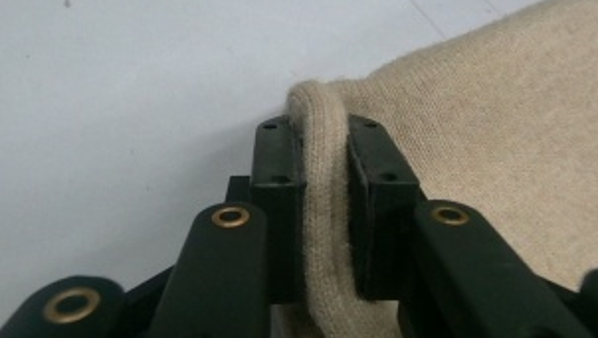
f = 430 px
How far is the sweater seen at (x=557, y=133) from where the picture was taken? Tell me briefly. That's 0.126m.
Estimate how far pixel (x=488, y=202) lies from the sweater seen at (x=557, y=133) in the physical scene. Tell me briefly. Straight line: 0.037m.
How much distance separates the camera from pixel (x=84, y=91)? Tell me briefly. The camera is 0.117m from pixel (x=84, y=91).
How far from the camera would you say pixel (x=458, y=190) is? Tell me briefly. Pixel (x=458, y=190) sits about 0.109m away.
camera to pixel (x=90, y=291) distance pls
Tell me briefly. Roughly 0.063m from the viewpoint.
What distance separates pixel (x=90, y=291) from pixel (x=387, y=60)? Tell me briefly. It comes to 0.114m.
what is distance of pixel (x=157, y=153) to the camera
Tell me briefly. Depth: 0.111m.
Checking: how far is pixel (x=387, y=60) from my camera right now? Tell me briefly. Approximately 0.143m.
